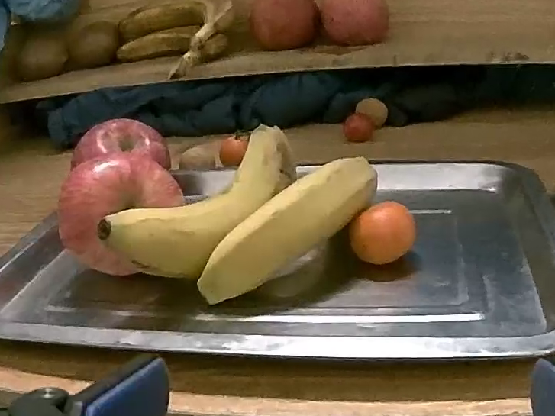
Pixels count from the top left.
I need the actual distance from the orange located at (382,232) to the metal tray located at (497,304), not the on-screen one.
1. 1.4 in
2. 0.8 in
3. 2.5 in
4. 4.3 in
3
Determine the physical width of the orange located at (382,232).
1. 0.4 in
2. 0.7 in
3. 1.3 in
3
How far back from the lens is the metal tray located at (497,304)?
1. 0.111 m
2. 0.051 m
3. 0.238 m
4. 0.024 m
3
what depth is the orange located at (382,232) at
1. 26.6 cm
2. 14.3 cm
1
